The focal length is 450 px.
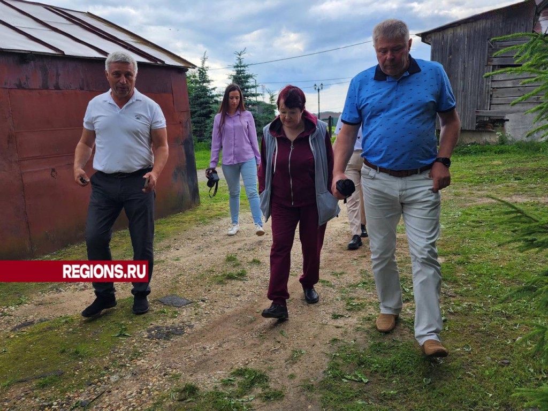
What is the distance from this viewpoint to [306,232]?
3.87 m

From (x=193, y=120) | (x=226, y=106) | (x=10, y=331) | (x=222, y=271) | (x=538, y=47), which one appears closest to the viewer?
(x=538, y=47)

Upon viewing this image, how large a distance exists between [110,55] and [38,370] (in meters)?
2.48

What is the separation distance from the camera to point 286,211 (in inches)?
150

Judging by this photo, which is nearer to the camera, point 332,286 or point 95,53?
point 332,286

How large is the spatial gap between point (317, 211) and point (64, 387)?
225 centimetres

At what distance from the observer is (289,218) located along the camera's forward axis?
3.81m

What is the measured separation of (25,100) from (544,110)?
5808 millimetres

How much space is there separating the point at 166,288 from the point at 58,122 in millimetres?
3086

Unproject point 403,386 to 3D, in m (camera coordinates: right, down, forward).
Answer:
(0.78, 1.09, 2.73)

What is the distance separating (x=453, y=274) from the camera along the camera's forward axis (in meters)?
4.49

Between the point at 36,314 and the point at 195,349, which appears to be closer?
the point at 195,349

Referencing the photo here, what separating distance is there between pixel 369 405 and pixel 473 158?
1272cm

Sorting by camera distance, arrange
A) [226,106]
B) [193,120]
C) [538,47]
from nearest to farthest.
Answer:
[538,47], [226,106], [193,120]

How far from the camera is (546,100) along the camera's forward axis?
93.0 inches

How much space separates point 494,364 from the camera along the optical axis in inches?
114

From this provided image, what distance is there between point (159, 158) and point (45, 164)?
292cm

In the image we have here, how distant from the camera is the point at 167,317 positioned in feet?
13.2

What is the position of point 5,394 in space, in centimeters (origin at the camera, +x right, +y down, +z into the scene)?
(-174, 123, 293)

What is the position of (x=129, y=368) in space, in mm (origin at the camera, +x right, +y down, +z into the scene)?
(-1017, 1148, 3176)

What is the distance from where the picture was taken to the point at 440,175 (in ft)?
9.52

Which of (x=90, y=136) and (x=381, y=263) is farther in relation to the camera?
(x=90, y=136)

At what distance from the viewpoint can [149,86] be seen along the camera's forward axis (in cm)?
771
